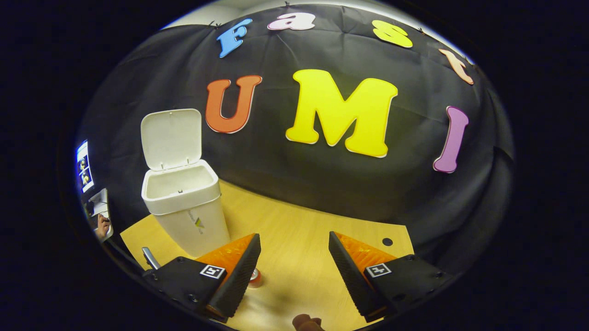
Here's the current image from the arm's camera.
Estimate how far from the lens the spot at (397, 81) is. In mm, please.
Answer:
327 mm.
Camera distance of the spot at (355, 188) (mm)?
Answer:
532 mm.
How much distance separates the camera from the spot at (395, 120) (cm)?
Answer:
38.0 cm.
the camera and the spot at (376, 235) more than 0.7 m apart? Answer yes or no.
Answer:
No.
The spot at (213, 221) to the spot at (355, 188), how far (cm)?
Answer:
49.4 cm.
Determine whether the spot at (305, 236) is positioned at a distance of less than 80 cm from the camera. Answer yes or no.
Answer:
Yes.
